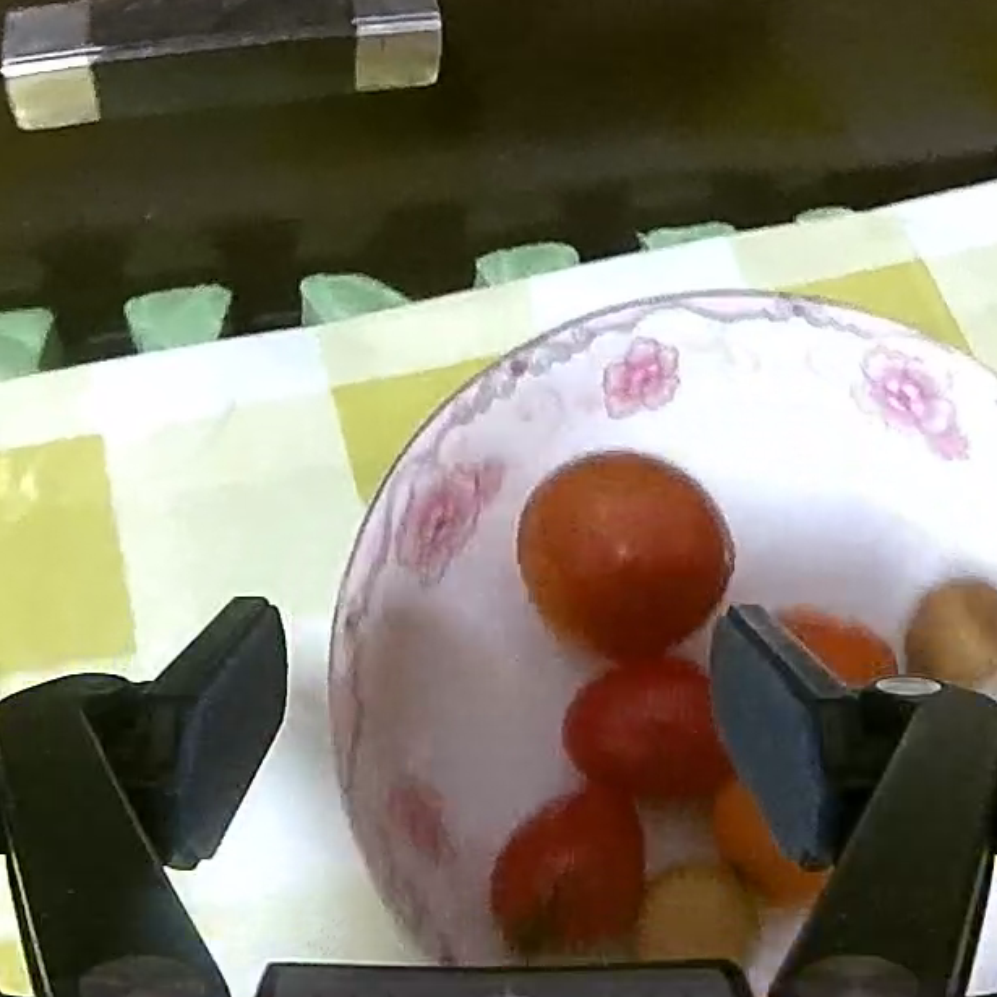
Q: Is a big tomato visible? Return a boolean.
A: true
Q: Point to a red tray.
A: not in frame
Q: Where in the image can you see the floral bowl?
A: (x=916, y=389)
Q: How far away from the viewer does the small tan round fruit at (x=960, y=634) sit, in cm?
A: roughly 24.0 cm
